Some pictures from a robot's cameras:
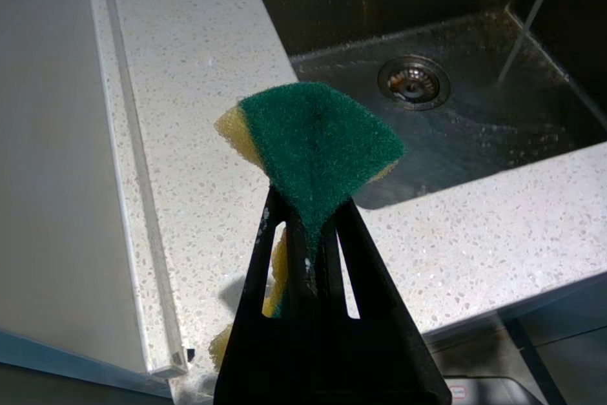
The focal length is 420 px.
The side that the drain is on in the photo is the right.
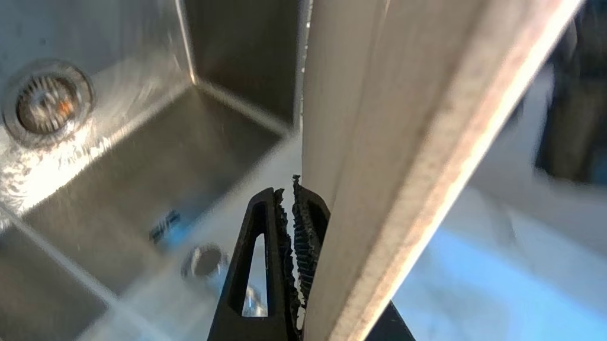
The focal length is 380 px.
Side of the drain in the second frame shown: left.
